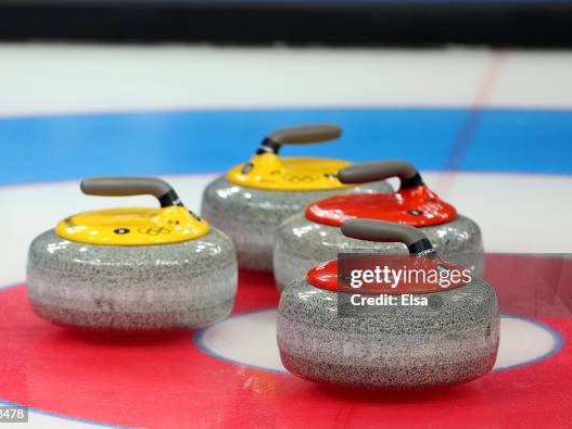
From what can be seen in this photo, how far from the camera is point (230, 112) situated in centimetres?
1326

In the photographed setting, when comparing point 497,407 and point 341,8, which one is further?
point 341,8

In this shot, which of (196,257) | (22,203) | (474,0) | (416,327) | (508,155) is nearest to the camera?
(416,327)

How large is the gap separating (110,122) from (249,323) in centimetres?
657

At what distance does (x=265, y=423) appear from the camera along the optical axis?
4.91 meters

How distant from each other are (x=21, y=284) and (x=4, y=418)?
2154 mm

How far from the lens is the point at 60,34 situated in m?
17.9

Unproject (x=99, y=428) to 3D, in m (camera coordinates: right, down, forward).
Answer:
(-0.35, 0.40, 4.83)

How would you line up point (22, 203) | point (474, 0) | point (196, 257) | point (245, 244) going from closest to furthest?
point (196, 257) < point (245, 244) < point (22, 203) < point (474, 0)

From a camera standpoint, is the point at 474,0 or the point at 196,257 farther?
the point at 474,0

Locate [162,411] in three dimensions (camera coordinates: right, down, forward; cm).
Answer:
(-24, 39, 507)

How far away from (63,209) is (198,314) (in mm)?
3117

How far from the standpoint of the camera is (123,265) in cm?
587

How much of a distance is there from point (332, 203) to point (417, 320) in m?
1.56

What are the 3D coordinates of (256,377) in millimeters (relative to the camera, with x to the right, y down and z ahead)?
(-62, 346, 5484)

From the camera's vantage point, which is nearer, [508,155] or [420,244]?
[420,244]

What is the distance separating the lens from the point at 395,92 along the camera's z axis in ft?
46.8

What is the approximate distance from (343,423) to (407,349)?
0.62ft

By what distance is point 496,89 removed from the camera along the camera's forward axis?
568 inches

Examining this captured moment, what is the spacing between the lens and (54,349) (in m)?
5.94

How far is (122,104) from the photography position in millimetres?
13794

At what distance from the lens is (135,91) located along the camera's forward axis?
14568mm

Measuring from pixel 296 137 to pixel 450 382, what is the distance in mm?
2615
